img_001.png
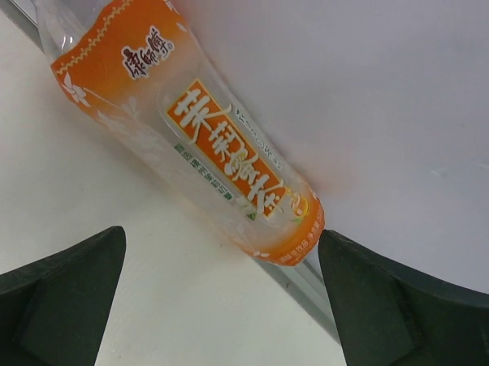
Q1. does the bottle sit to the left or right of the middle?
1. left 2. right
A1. 1

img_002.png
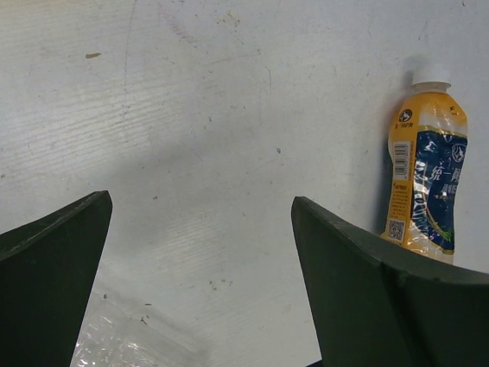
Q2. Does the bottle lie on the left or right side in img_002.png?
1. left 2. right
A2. 2

